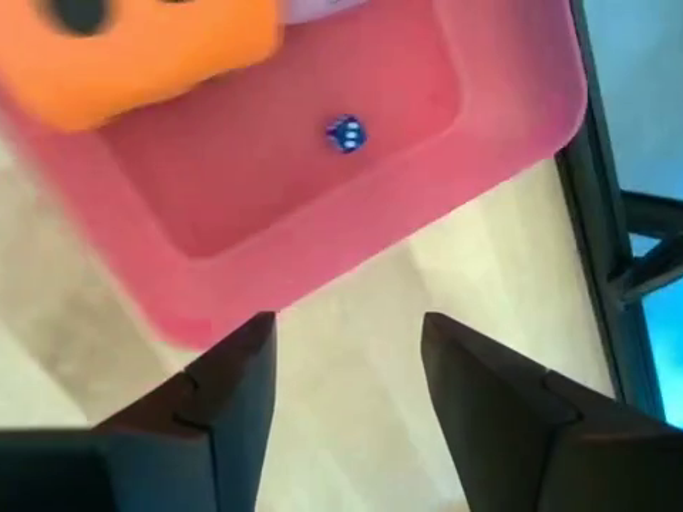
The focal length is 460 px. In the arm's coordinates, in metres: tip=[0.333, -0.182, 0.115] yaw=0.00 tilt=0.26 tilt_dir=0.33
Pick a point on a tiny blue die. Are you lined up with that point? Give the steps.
Tiny blue die: at (343, 135)
Spot straight below the gripper: (271, 224)
Offset right in the picture ≈ 0.035 m
Offset up in the picture ≈ 0.042 m
Picture right, in the arm's axes = (cos(yaw), sin(yaw)) = (cos(0.00), sin(0.00)) = (1.000, 0.000)
Picture up, in the arm's axes = (-sin(yaw), cos(yaw)) = (0.000, 1.000)
Move = offset right · picture right + offset up · picture up = 0.035 · (1.000, 0.000) + 0.042 · (0.000, 1.000) = (0.035, 0.042) m
Goal = tip + move = (0.333, -0.182) + (0.035, 0.042) = (0.368, -0.140) m
Length of the move = √(0.035² + 0.042²) = 0.055 m
Lined up (within 0.02 m)? 0.055 ≥ 0.02, so no
